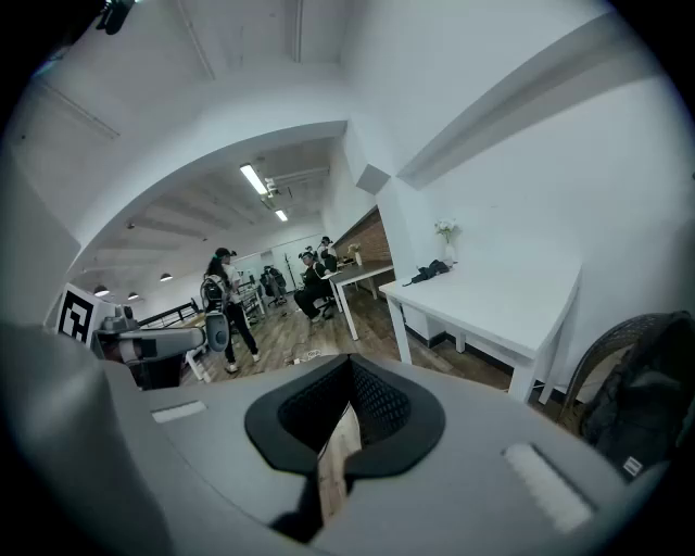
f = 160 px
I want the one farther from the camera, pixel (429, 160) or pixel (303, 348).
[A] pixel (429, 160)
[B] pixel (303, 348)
B

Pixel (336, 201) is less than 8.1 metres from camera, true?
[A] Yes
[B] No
A

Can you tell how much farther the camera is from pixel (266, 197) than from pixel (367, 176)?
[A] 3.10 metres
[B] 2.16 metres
B

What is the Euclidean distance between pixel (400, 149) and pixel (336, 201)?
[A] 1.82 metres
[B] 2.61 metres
B

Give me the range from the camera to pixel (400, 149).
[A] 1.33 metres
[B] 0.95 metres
B

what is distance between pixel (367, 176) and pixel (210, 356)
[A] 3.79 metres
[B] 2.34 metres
A

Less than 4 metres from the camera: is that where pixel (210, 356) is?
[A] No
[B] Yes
B

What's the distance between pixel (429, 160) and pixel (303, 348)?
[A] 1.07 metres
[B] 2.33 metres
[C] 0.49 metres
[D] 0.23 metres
B

